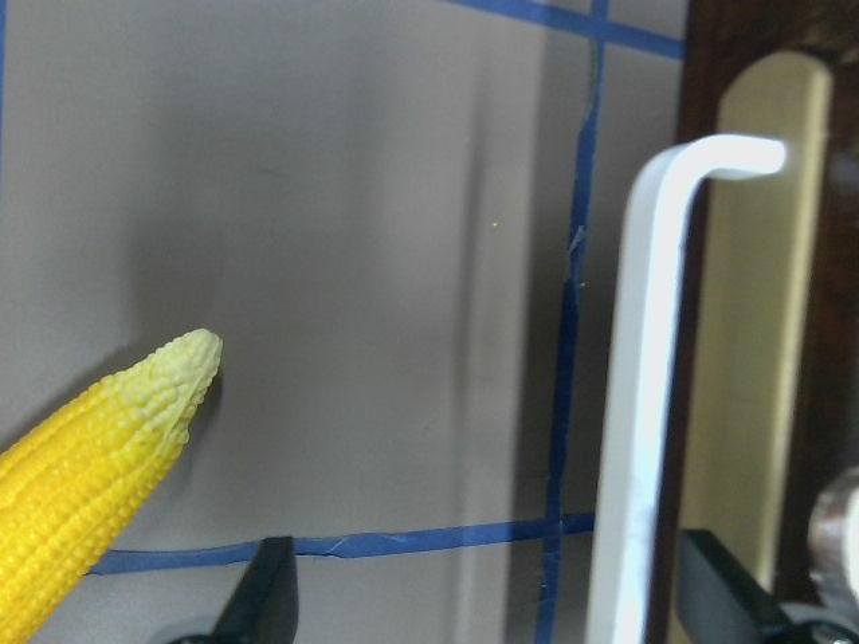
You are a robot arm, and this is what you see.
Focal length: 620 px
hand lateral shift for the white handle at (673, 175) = right: 1.8 inches
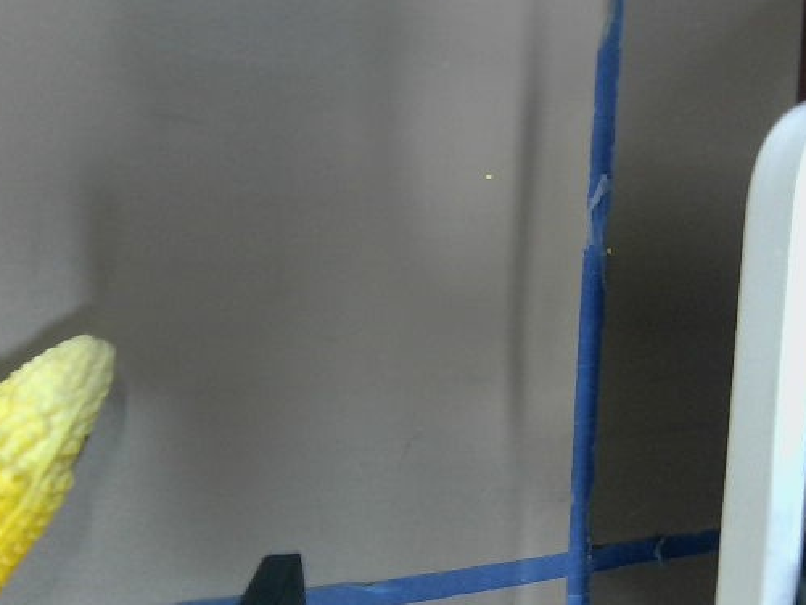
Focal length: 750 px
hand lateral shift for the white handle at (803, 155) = right: 1.8 inches
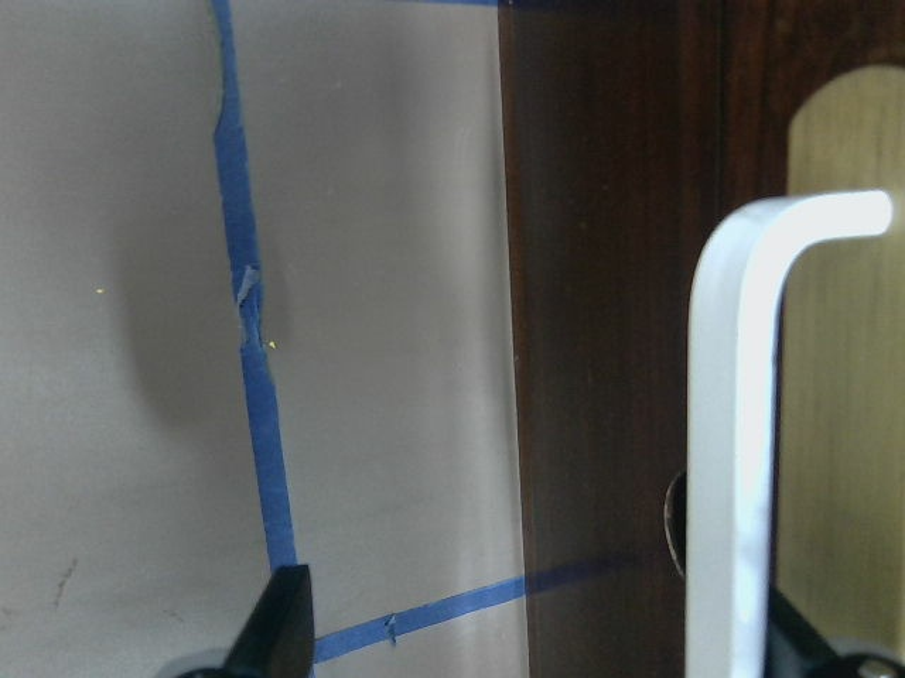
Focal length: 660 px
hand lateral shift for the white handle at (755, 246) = right: 1.7 inches
